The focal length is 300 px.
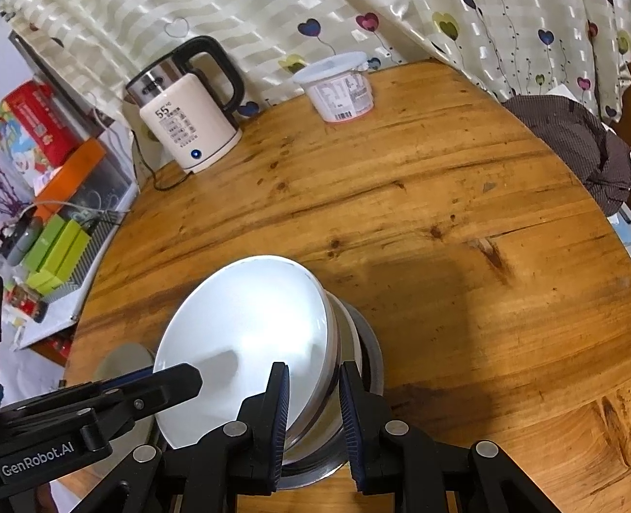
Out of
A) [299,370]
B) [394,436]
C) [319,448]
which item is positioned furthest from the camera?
[299,370]

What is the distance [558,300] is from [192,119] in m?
0.570

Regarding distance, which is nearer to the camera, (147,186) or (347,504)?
(347,504)

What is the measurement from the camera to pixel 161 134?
0.474 m

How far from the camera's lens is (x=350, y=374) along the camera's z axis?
0.106 meters

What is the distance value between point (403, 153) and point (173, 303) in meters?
0.318

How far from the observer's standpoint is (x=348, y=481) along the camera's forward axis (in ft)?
0.469

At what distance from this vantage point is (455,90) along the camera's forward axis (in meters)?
0.379

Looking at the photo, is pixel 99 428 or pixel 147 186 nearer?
pixel 99 428

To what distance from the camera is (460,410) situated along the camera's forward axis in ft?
0.479

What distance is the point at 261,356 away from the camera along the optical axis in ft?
0.564

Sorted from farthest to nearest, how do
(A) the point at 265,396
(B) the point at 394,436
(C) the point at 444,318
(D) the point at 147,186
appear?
(D) the point at 147,186 → (C) the point at 444,318 → (A) the point at 265,396 → (B) the point at 394,436

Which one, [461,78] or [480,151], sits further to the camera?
[461,78]

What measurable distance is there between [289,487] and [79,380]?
41.4 centimetres

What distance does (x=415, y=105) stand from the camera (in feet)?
1.251

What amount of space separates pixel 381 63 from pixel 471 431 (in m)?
0.706

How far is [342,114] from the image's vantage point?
0.408m

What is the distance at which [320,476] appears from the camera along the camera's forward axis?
119mm

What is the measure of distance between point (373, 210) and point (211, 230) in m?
0.214

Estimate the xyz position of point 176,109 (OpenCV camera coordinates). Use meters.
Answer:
(-0.240, -0.268, 0.441)

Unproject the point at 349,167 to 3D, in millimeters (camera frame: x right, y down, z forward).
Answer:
(40, -105, 338)

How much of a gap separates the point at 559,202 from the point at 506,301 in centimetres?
12.1

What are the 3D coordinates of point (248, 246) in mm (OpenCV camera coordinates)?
(-74, -12, 321)
